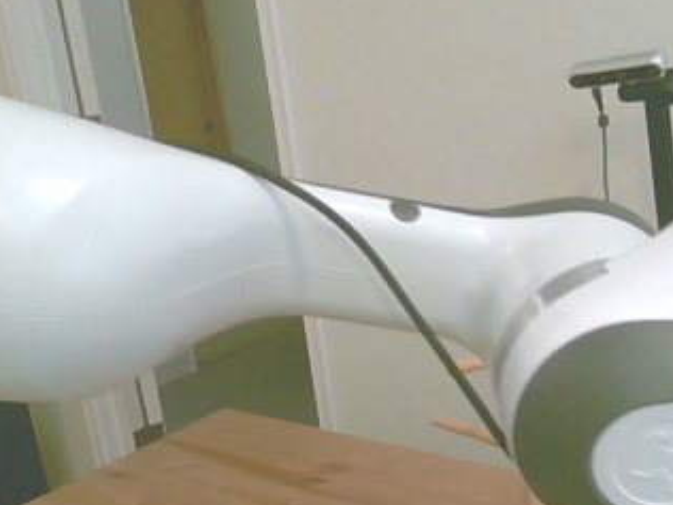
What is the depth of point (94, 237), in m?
0.28
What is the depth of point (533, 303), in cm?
34.2
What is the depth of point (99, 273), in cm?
27.7
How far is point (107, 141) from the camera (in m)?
0.30
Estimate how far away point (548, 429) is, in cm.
29.4
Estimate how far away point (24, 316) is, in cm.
27.3
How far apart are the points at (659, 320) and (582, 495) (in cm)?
6.7
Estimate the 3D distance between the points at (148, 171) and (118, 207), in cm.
2.1
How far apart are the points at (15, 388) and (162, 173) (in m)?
0.09
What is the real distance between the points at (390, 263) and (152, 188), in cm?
13.1
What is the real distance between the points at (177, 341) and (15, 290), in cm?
6.5
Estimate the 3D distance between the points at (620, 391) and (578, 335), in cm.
2.6
